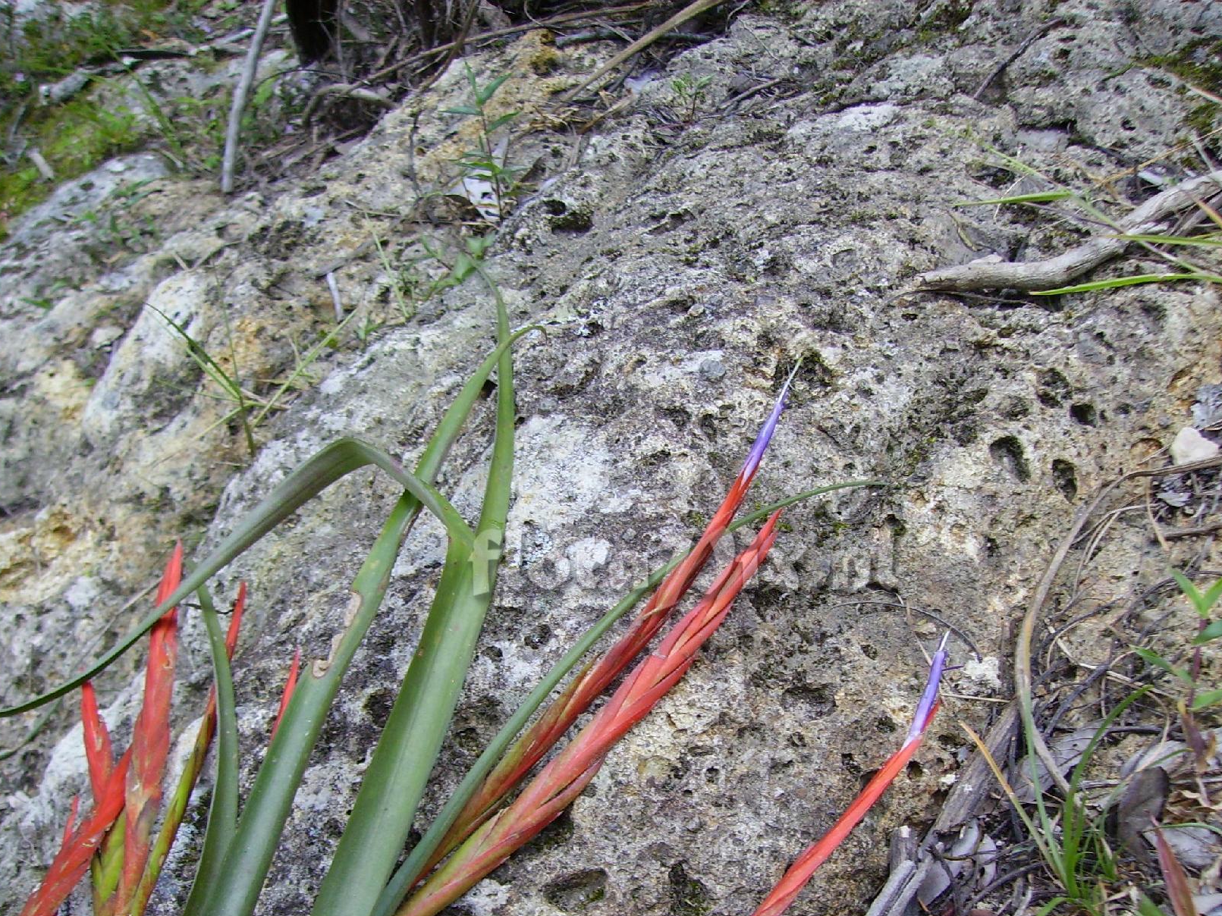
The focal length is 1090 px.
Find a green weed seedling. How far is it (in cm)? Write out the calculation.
Pixel: (487, 153)
Edge pixels: (469, 65), (493, 224)
Apparent span = sqrt((493 - 469)**2 + (224 - 65)**2) = 161 px
Actual span ~ 12.7 cm
Distance from the camera = focal length * actual span / apparent span = 1090 * 12.7 / 161 = 86.0 cm
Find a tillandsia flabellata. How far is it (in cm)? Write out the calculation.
Pixel: (610, 661)
Edge pixels: (423, 875), (787, 384)
Apparent span = sqrt((787 - 423)**2 + (875 - 384)**2) = 611 px
Actual span ~ 29.5 cm
Distance from the camera = focal length * actual span / apparent span = 1090 * 29.5 / 611 = 52.6 cm
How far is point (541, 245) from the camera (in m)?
0.80
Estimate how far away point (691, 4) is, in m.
0.92
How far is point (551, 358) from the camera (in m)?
0.66
